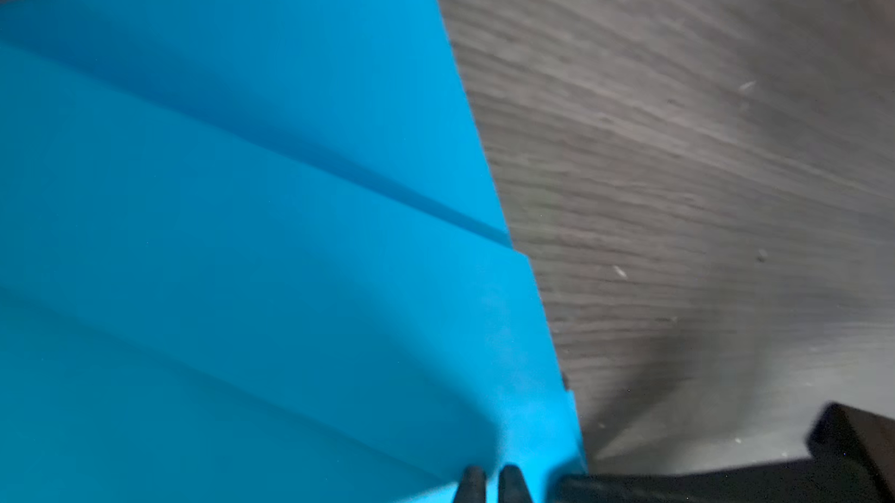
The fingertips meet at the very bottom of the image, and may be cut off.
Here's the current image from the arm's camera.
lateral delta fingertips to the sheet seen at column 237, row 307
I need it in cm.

Left 4 cm

